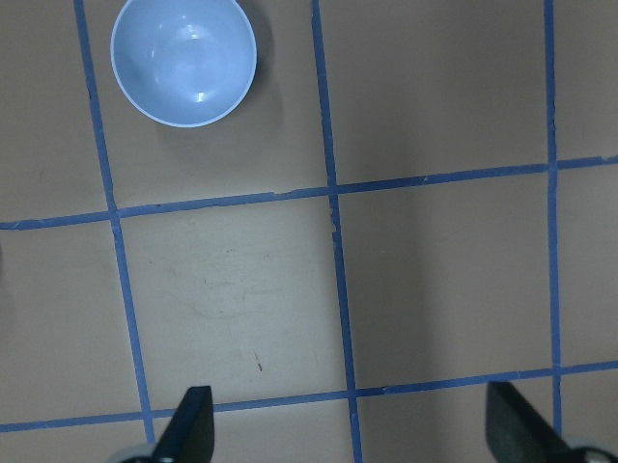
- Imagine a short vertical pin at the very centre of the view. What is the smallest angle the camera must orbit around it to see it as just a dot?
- 8°
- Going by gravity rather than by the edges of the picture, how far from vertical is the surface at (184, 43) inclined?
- 80°
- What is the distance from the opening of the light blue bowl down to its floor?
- 48 mm
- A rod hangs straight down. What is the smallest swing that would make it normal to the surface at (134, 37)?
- 61°
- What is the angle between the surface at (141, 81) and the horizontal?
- 62°
